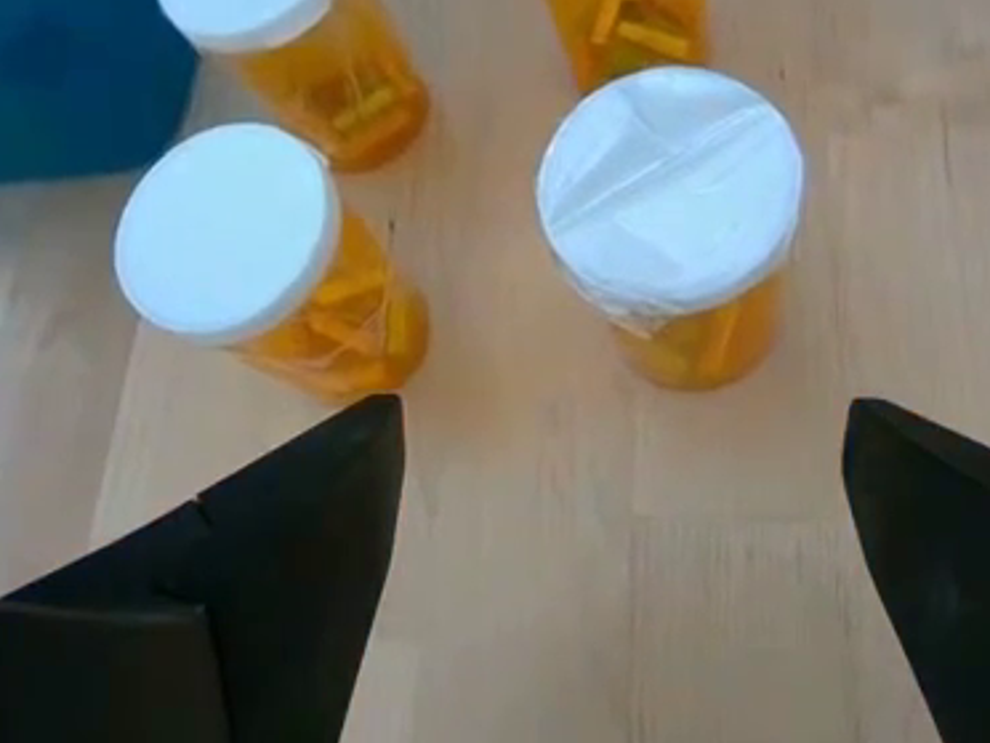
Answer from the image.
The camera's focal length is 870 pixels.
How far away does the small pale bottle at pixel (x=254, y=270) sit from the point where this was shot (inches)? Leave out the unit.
6.3
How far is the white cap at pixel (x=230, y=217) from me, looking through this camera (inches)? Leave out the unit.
6.5
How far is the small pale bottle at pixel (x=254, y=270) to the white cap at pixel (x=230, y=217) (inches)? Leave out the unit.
0.5
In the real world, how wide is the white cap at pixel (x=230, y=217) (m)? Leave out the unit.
0.045
